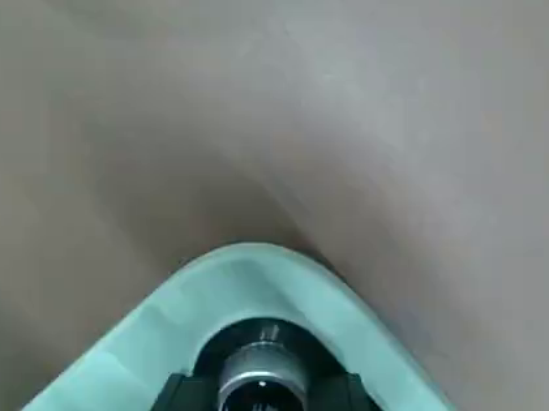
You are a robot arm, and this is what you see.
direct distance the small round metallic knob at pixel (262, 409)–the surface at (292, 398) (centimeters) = 1.0
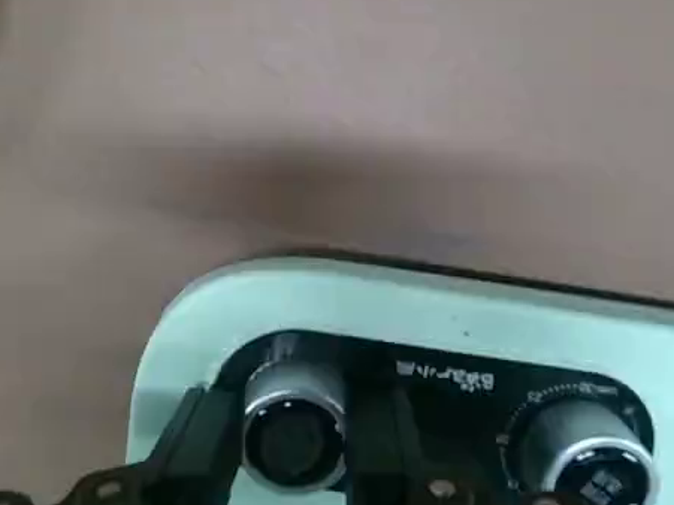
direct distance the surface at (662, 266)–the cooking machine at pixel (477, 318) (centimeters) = 10.3
